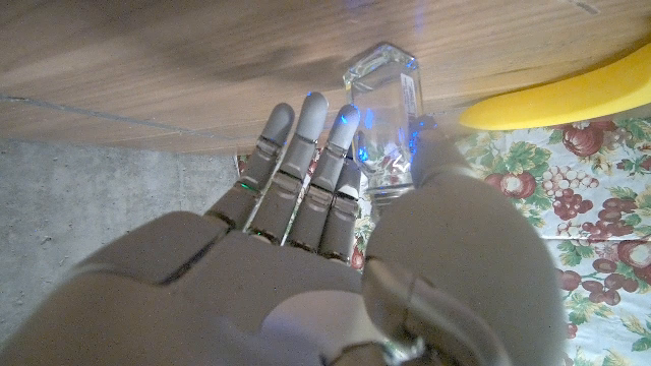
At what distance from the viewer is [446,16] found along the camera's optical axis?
0.109m

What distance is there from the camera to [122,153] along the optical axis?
452mm

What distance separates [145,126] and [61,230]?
0.253 m

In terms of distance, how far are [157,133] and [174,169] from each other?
0.869 ft

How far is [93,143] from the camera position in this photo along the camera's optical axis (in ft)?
1.253

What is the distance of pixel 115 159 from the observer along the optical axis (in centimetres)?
44.0

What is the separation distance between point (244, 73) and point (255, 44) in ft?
0.130

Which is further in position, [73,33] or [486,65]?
[486,65]

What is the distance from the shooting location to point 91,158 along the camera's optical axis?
40.3 centimetres

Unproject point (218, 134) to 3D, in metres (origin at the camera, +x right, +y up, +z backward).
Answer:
(-0.176, 0.082, -0.361)

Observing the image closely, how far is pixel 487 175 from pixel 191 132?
59.3 centimetres

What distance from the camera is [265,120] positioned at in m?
0.284

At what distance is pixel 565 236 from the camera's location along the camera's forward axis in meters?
0.478

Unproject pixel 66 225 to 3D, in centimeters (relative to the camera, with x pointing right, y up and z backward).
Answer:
(-42.7, -5.1, -37.0)

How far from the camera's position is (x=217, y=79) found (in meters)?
0.162

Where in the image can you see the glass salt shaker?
(385, 121)

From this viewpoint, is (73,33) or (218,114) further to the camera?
(218,114)

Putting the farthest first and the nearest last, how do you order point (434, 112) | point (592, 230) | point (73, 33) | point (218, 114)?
point (592, 230) > point (434, 112) > point (218, 114) > point (73, 33)
